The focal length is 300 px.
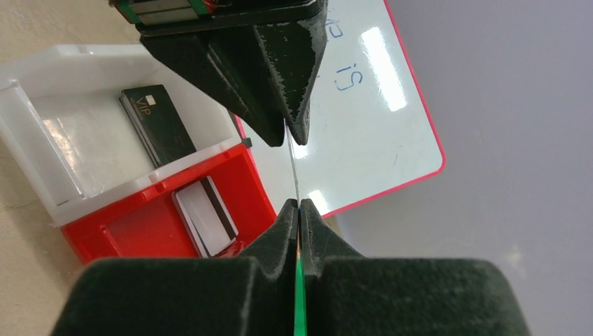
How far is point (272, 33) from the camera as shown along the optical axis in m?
0.092

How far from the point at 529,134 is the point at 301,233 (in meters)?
0.545

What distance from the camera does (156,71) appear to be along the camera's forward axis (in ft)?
1.081

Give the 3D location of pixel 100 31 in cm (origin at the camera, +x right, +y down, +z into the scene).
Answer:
(-22.1, -15.5, 32.9)

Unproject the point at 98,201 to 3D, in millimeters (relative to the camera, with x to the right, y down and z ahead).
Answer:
(-159, 22, 234)

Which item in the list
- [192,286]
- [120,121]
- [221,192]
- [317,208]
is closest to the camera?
[192,286]

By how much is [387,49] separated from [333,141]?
17.9 centimetres

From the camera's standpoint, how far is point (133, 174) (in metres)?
0.317

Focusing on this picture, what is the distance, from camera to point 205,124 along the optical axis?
35.5 centimetres

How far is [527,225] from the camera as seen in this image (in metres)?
0.505

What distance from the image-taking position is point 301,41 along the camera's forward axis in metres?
0.094

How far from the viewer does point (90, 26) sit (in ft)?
1.053

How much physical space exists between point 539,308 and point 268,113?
2.008 feet

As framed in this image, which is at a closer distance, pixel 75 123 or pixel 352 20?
pixel 75 123

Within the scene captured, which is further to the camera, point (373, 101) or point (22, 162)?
point (373, 101)

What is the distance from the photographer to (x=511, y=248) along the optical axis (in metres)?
0.521

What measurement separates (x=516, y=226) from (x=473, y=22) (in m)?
0.355

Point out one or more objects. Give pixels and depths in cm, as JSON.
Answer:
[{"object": "silvery card", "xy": [204, 224], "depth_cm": 35.7}, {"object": "black card", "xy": [157, 122], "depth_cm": 34.1}]
